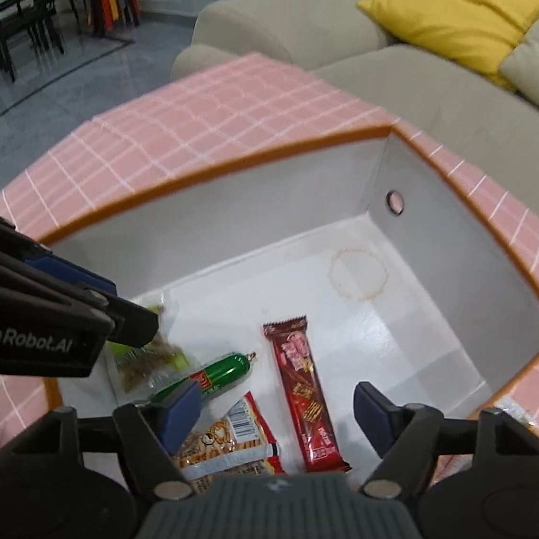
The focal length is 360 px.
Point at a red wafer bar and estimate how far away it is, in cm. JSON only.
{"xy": [314, 428], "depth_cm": 24.5}
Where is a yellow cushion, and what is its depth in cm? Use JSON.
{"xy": [467, 30], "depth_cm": 53.1}
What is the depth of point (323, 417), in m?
0.25
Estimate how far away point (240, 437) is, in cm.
21.3
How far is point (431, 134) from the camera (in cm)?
45.9
